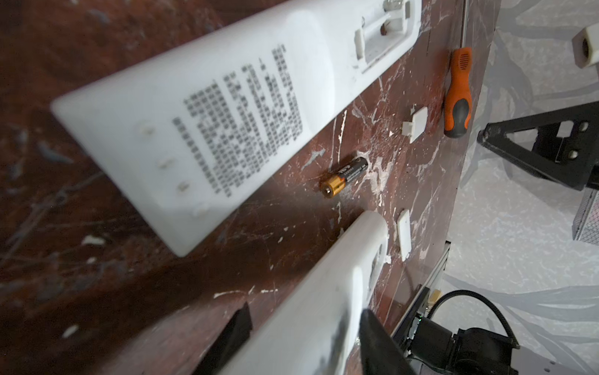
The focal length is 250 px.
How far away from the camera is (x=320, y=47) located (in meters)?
0.097

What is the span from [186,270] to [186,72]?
0.225 feet

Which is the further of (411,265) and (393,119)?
(411,265)

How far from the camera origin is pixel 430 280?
55.5cm

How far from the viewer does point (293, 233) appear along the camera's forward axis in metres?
0.144

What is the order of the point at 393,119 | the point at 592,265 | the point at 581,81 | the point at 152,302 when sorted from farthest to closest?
the point at 592,265 → the point at 581,81 → the point at 393,119 → the point at 152,302

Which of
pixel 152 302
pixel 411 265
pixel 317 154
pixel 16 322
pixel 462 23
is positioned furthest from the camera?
pixel 411 265

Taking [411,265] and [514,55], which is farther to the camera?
[514,55]

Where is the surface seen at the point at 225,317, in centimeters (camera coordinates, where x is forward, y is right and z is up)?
(12.0, -3.5, -5.7)

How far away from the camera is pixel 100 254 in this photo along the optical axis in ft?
0.249

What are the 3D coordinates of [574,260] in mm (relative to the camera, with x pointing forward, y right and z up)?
(520, 585, -144)

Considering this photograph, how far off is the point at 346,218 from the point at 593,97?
0.629 m

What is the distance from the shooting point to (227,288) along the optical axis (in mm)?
117

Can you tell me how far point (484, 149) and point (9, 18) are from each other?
29.33 inches

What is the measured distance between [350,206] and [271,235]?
81 millimetres

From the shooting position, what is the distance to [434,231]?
472mm

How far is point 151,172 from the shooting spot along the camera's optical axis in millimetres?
65

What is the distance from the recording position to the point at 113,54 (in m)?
0.067

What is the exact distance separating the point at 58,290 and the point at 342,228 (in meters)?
0.153

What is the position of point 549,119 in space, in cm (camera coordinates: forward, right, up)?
(20.6, 21.3, 5.4)

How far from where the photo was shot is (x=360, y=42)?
117mm

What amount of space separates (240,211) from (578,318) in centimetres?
79.7

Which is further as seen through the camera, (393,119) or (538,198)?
(538,198)
